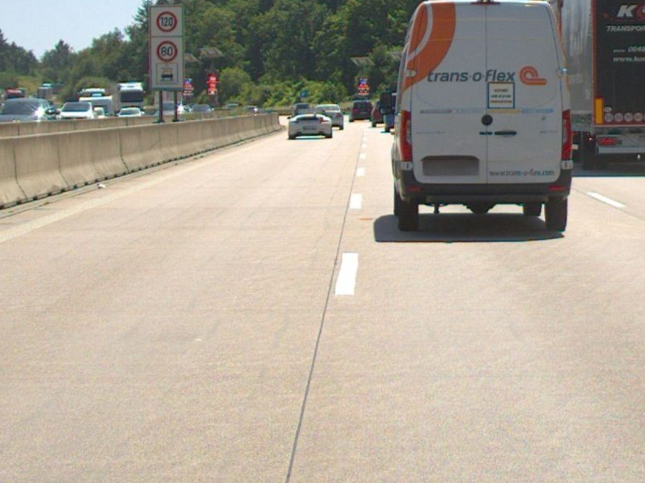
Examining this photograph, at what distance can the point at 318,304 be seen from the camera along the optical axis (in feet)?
66.4

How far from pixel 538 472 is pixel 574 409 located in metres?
2.14

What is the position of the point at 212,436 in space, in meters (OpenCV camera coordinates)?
(-0.49, 0.87, 12.65)

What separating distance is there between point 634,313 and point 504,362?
340 centimetres

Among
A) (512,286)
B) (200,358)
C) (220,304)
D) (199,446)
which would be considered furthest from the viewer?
(512,286)

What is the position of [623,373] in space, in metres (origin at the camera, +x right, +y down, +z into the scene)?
(1.64, 0.72, 15.27)

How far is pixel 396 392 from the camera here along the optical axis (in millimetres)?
14359

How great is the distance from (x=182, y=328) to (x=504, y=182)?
11.4 meters

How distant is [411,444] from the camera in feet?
40.3

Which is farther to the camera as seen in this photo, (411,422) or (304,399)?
(304,399)

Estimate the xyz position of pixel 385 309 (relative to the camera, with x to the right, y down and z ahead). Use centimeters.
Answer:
(45, 48, 1986)

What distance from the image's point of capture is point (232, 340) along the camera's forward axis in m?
17.5

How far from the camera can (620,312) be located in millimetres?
19689

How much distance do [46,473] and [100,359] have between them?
4.90m

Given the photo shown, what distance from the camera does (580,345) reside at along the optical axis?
1705cm

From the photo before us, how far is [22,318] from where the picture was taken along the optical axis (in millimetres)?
19379

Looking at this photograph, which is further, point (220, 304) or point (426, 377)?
point (220, 304)

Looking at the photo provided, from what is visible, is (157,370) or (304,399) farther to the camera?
(157,370)

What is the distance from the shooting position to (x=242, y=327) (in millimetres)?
18454

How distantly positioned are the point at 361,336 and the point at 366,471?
6.36 meters

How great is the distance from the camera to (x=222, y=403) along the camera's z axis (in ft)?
45.8

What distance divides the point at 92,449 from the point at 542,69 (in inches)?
702

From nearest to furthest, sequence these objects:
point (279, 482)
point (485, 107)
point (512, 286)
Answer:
1. point (279, 482)
2. point (512, 286)
3. point (485, 107)
